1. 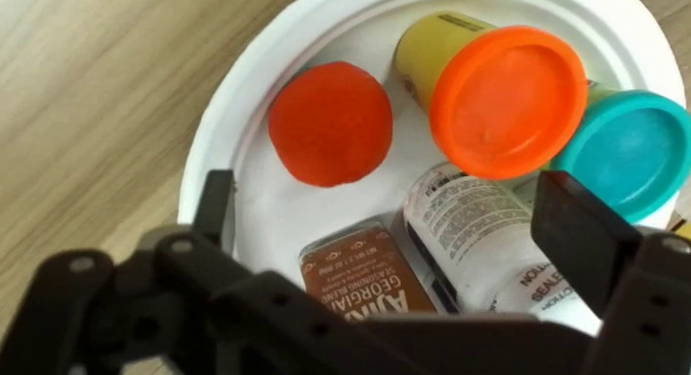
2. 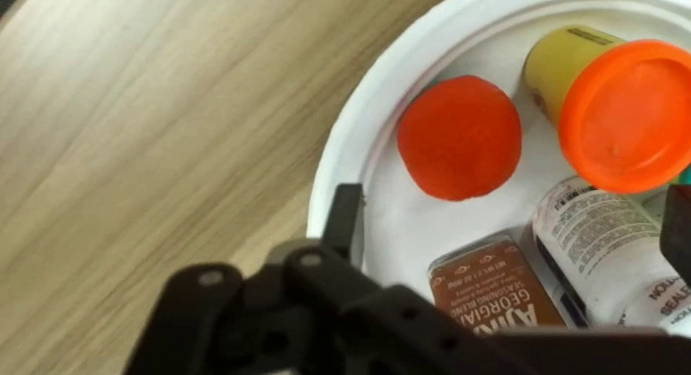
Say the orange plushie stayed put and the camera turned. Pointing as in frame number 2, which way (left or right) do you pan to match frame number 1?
right

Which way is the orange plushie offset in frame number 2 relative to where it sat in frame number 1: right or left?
right

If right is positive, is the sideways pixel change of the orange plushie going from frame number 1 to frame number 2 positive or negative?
positive

